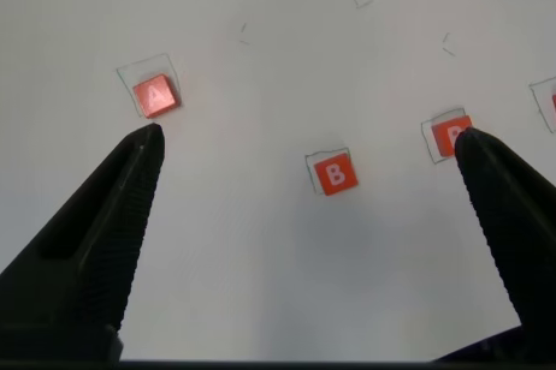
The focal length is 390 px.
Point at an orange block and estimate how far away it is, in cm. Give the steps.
Pixel: (336, 173)
Endpoints: (318, 180), (352, 168)
Span in pixels = √((352 - 318)² + (180 - 168)²) = 36 px
Actual span ≈ 3.1 cm
Depth = focal length · actual span / span in pixels = 390 · 3.1 / 36 = 33.6 cm
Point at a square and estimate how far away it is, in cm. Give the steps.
Pixel: (157, 99)
Endpoints: (139, 103), (172, 89)
Span in pixels = √((172 - 139)² + (103 - 89)²) = 36 px
Actual span ≈ 3.2 cm
Depth = focal length · actual span / span in pixels = 390 · 3.2 / 36 = 34.7 cm
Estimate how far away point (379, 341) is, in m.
0.35
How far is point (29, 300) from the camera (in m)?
0.07
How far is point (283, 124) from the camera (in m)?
0.35
